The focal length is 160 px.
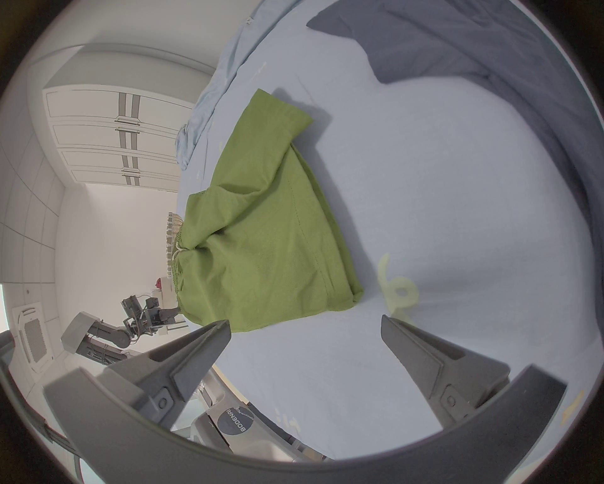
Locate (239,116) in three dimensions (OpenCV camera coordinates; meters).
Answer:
(-0.129, -0.264, 0.278)

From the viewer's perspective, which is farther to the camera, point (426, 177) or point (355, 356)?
point (355, 356)

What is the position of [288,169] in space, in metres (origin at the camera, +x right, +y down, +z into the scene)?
(-0.013, -0.069, 0.147)

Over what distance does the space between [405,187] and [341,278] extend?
0.073 meters

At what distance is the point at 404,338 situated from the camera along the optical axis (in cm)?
6.3

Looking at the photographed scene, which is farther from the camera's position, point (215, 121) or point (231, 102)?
point (215, 121)

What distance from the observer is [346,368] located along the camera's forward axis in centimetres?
10.8

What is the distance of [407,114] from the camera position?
0.267 ft

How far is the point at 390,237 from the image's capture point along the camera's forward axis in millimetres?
94

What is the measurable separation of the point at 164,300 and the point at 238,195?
324.2 centimetres

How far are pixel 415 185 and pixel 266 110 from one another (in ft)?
0.644

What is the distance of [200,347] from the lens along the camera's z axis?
0.058 metres

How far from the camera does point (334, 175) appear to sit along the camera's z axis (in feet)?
0.404

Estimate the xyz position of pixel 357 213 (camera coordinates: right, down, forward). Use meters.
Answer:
(0.039, -0.020, 0.110)

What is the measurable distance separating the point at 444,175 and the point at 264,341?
0.239 meters

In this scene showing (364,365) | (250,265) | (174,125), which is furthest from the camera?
(174,125)

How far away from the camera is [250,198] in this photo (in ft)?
0.565

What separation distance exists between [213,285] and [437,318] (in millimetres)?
289

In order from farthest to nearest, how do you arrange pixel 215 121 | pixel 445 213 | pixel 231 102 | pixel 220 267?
pixel 215 121, pixel 231 102, pixel 220 267, pixel 445 213

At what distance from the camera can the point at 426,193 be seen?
79 millimetres

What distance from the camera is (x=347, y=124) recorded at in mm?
114

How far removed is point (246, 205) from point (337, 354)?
6.98 inches

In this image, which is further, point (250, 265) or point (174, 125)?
point (174, 125)
